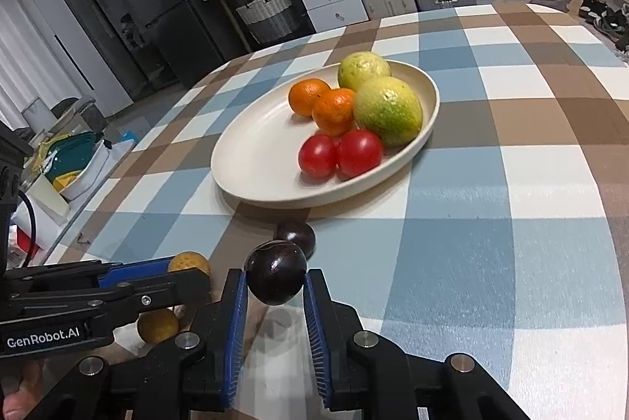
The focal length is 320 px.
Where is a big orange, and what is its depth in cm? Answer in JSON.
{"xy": [303, 94], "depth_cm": 28.2}
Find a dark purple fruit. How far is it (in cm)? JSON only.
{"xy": [274, 267], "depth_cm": 12.2}
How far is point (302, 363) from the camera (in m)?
0.145
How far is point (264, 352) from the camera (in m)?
0.159
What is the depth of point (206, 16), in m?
2.042
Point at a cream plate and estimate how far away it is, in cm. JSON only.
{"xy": [254, 156], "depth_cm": 29.7}
